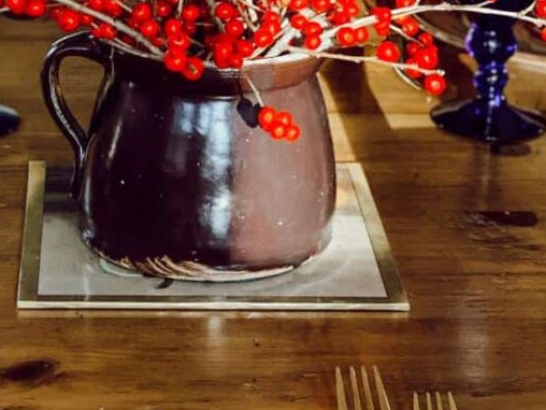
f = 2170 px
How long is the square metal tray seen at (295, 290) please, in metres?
Around 0.178 metres long.
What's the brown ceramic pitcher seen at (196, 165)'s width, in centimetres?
13.5 centimetres wide.
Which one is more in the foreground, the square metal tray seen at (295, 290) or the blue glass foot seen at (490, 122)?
The square metal tray is the nearer one.
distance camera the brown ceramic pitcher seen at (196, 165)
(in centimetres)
Maybe 98.1 centimetres.
